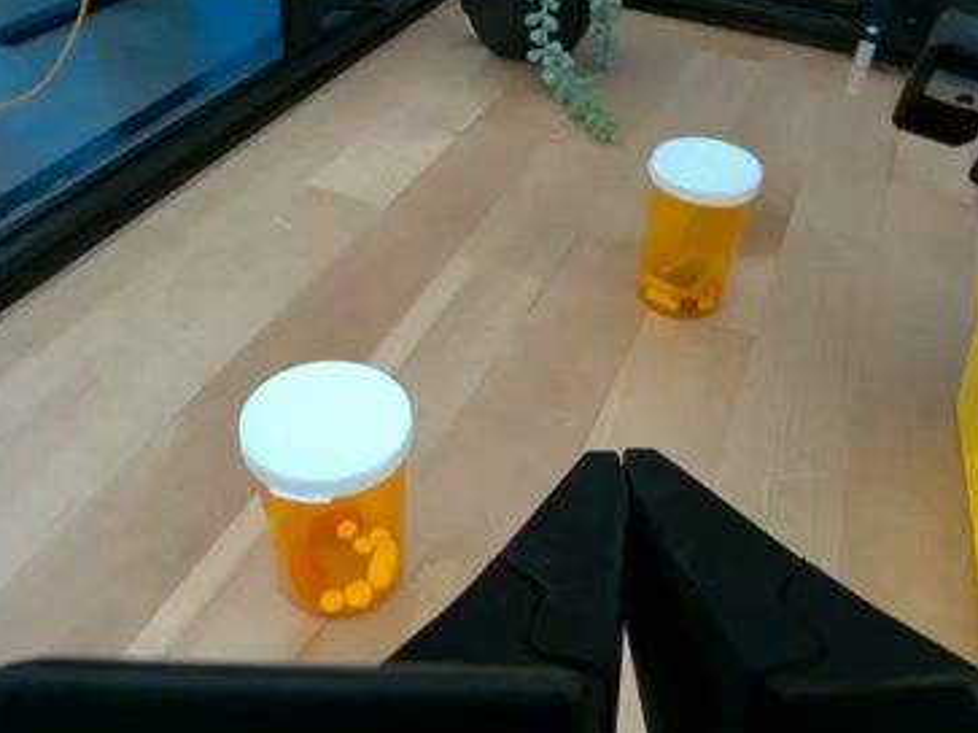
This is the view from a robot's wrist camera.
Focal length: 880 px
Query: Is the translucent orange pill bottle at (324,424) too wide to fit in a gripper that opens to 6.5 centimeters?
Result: No.
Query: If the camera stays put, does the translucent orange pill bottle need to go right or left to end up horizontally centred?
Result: Right.
